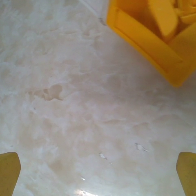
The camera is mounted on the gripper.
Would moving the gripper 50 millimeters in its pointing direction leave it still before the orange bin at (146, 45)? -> yes
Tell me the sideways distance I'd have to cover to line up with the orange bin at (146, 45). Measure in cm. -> right: 5.2 centimeters
